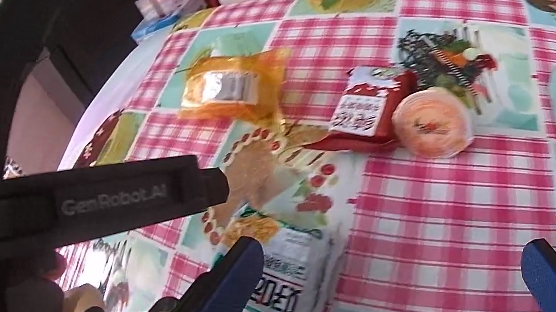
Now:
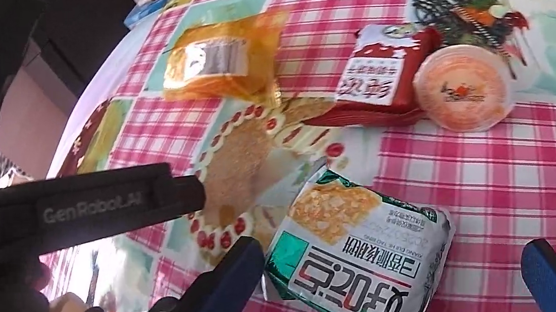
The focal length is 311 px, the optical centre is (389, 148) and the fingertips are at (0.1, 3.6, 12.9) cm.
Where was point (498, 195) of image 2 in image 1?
[457, 209]
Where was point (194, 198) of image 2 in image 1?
[218, 192]
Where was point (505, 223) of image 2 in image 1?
[462, 232]
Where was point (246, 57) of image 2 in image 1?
[257, 88]
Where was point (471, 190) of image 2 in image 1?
[435, 205]
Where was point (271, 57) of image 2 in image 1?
[277, 89]
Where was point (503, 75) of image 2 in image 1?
[465, 114]
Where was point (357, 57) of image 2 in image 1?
[348, 94]
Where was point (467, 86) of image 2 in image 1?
[435, 122]
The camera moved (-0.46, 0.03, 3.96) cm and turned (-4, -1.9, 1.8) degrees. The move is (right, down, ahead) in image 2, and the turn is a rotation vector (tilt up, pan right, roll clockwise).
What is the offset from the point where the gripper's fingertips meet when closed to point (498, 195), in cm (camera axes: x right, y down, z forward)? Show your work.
Same point in image 1: (457, 209)
Lens distortion: too large to triangulate
Depth ≈ 13.9 cm
Right of the camera ≈ 5.1 cm
Down from the camera ≈ 2.2 cm
From the fingertips = (right, down, depth) - fingertips = (5.1, 2.2, 13.9) - (0.1, 3.6, 12.9) = (5.0, -1.4, 1.0) cm
Between the fingers? no
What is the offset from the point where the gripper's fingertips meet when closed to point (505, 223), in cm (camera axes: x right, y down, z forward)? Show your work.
Same point in image 1: (462, 232)
Lens distortion: too large to triangulate
Depth ≈ 13.1 cm
Right of the camera ≈ 5.2 cm
Down from the camera ≈ 3.4 cm
From the fingertips = (right, down, depth) - fingertips = (5.2, 3.4, 13.1) - (0.1, 3.6, 12.9) = (5.1, -0.2, 0.2) cm
Between the fingers? no
